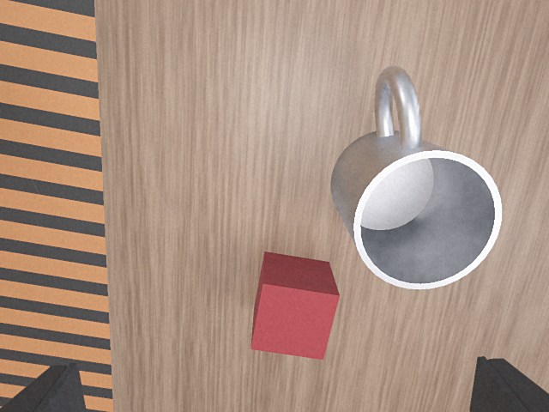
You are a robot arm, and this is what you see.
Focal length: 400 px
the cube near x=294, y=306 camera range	0.228 metres
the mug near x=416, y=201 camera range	0.252 metres
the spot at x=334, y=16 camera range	0.223 metres
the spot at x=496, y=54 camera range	0.229 metres
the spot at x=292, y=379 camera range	0.298 metres
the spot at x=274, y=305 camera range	0.228 metres
